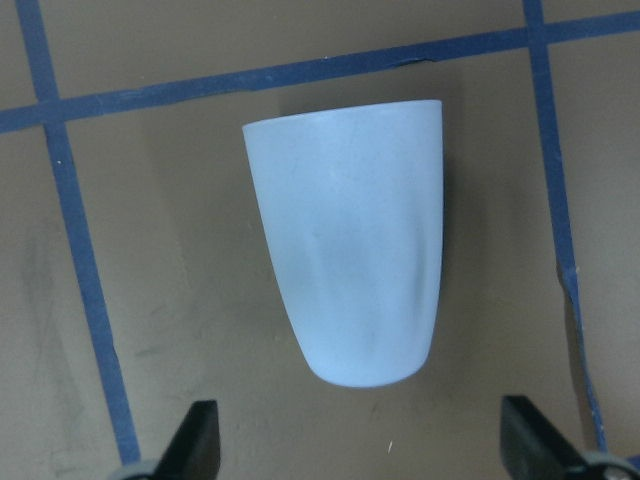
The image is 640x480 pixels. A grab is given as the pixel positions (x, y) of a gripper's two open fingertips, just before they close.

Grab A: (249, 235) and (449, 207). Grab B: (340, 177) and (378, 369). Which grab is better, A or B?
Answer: A

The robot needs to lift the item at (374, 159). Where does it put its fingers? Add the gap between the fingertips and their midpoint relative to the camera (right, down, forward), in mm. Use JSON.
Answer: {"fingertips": [[244, 262], [458, 233]], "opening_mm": 90, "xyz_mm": [13, 2, 192]}

